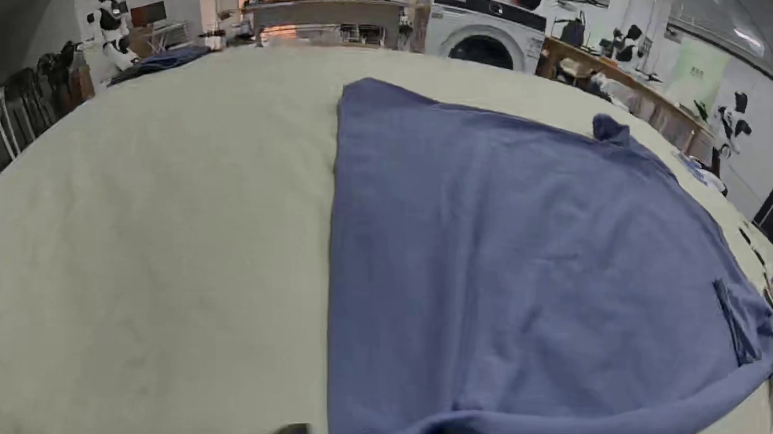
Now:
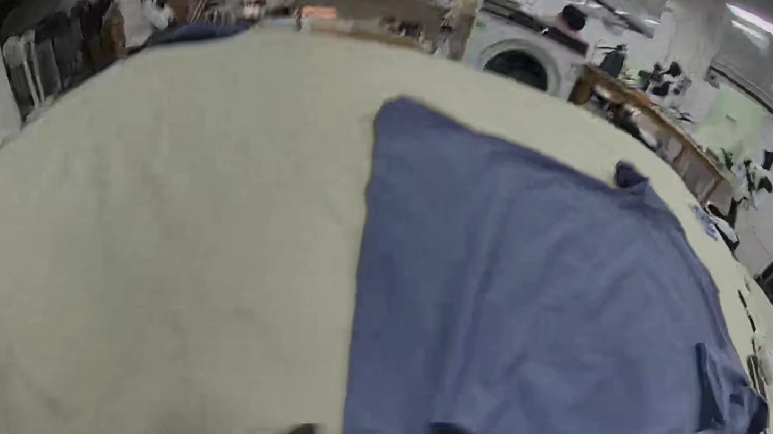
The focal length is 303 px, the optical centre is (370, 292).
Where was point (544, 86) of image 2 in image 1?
[509, 66]
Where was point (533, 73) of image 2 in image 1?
[496, 57]
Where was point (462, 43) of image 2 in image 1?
[421, 39]
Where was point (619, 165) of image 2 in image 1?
[596, 119]
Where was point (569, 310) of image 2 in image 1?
[574, 259]
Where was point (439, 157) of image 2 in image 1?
[409, 130]
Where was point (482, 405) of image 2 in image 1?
[499, 372]
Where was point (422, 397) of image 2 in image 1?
[425, 371]
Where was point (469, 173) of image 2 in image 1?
[442, 141]
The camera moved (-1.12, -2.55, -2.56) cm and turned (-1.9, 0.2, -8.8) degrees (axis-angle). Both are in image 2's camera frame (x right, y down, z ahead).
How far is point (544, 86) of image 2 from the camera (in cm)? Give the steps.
Same point in image 1: (509, 66)
Lens distortion: too large to triangulate
Depth by eye ~ 116.0 cm
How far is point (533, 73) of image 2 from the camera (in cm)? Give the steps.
Same point in image 1: (496, 57)
Lens distortion: too large to triangulate
Depth by eye ~ 112.2 cm
